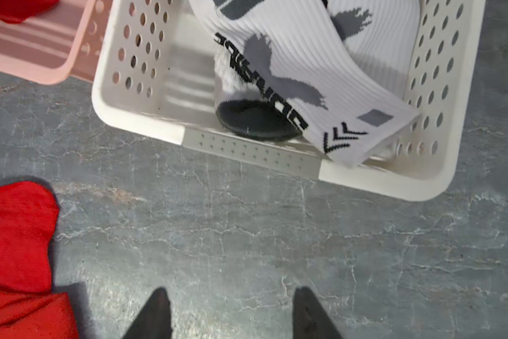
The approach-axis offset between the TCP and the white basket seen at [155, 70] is 19.2 cm.
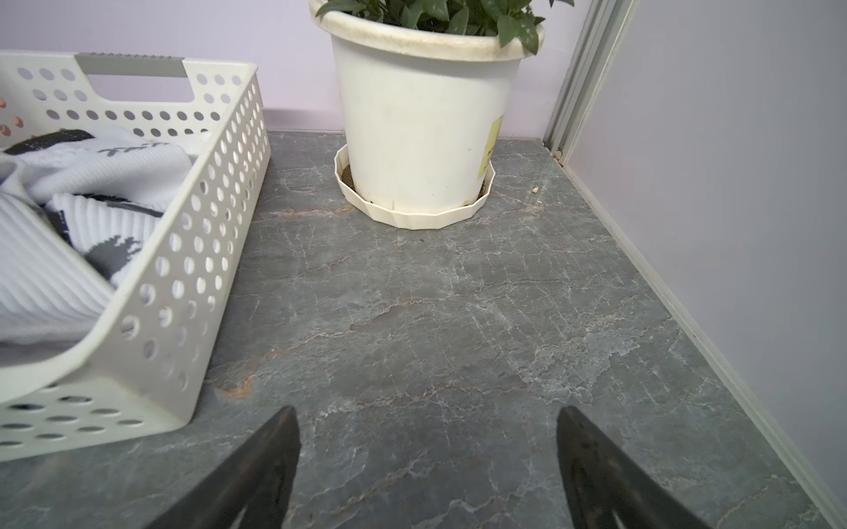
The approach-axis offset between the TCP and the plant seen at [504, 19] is 14.9 cm.
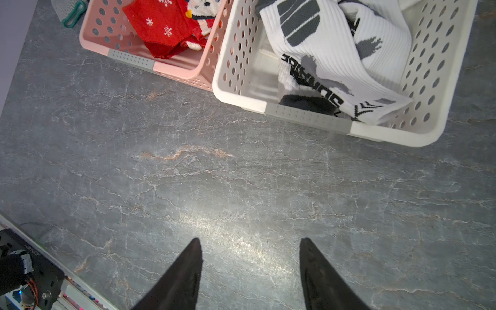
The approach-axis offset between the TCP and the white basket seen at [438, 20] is 14.8 cm.
